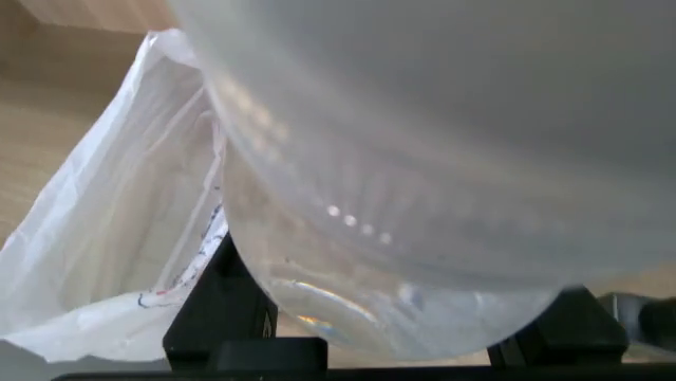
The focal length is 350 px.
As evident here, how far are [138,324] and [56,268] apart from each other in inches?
3.76

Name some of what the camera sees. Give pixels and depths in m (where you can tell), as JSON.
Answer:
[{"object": "white shopping bag", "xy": [106, 243], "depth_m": 0.386}, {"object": "bottle", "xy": [423, 159]}]

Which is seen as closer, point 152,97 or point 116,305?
point 116,305

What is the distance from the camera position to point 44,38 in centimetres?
72.0

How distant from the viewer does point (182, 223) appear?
0.439m

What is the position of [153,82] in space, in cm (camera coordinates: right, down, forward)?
(-21.2, -12.3, 39.6)

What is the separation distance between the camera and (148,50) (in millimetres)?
378

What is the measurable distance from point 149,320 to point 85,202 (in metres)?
0.135

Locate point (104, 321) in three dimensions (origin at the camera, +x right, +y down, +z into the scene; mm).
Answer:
(-211, 119, 310)

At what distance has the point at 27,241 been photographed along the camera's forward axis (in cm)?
31.3

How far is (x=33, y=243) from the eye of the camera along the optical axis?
314 millimetres

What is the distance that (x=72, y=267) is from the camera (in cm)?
34.7

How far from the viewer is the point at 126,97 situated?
37.1 centimetres

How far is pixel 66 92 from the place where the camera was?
2.030ft

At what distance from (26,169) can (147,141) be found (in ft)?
0.860

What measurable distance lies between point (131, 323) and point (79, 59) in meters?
0.591

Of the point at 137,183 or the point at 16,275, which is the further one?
the point at 137,183
